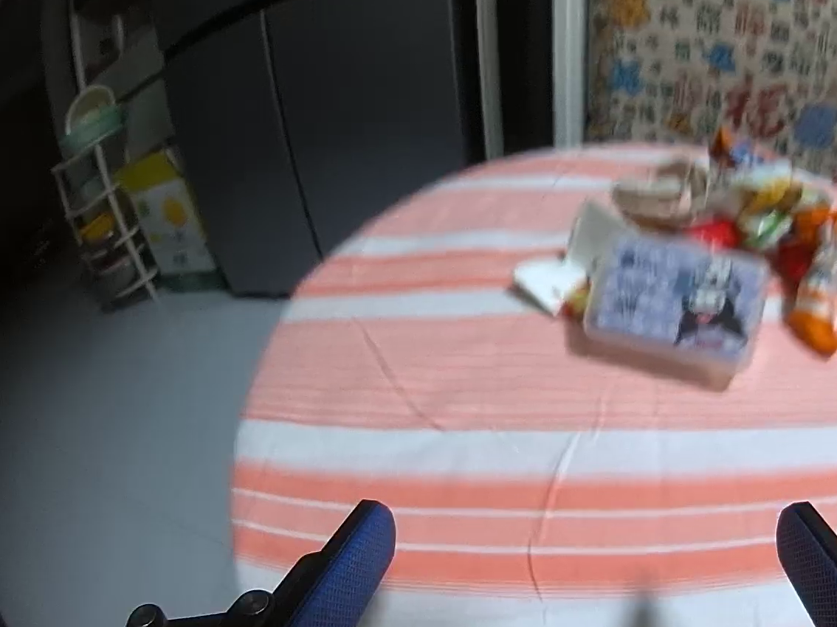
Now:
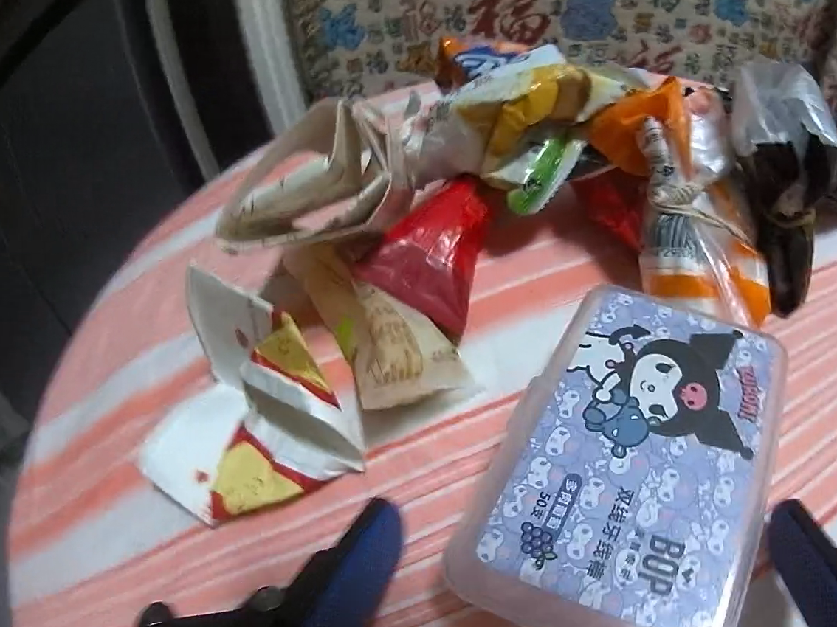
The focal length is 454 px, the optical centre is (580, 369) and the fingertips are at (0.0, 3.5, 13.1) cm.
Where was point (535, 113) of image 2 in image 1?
[772, 200]
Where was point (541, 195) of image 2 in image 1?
[763, 241]
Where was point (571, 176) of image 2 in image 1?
[780, 239]
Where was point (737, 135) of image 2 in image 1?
out of view
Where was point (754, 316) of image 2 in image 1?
out of view
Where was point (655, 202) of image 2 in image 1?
[816, 260]
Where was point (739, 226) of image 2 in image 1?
out of view
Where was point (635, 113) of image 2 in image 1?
[821, 218]
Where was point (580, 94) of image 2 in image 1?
[795, 196]
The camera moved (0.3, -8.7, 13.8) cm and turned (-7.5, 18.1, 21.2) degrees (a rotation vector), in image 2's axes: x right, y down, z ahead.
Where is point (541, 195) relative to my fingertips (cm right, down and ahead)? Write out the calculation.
In image 1: (763, 241)
Lens distortion: too large to triangulate
Depth by eye ≈ 15.3 cm
Right of the camera ≈ -1.4 cm
Down from the camera ≈ -6.2 cm
Offset = (right, down, depth) − fingertips = (-1.4, -6.2, 15.3) − (0.0, 3.5, 13.1) = (-1.4, -9.7, 2.2) cm
Between the fingers? no
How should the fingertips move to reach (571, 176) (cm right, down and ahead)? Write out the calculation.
In image 1: (780, 239)
Lens distortion: too large to triangulate
Depth by eye ≈ 16.3 cm
Right of the camera ≈ -0.4 cm
Down from the camera ≈ -7.4 cm
Offset = (right, down, depth) − fingertips = (-0.4, -7.4, 16.3) − (0.0, 3.5, 13.1) = (-0.4, -10.9, 3.2) cm
Between the fingers? no
